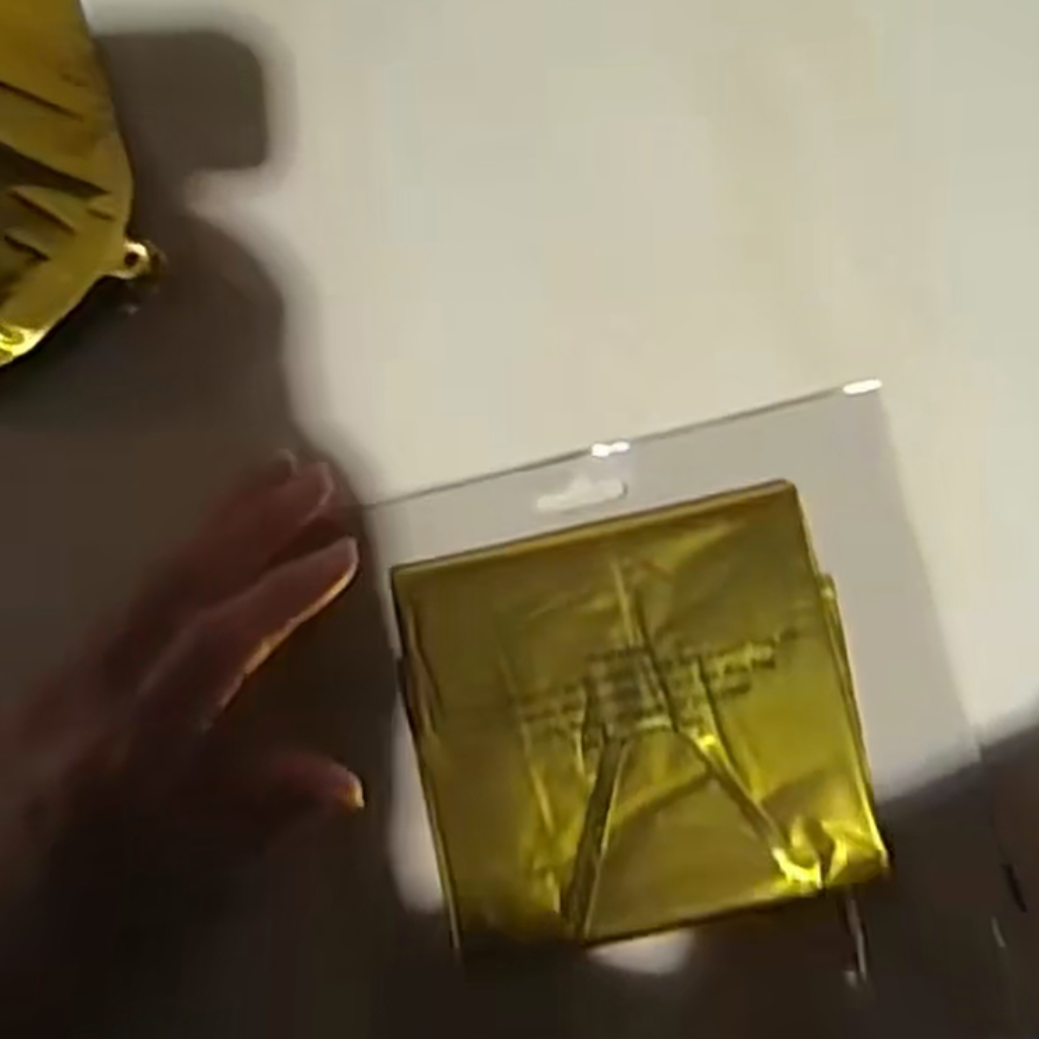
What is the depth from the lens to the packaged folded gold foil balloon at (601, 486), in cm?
33.1
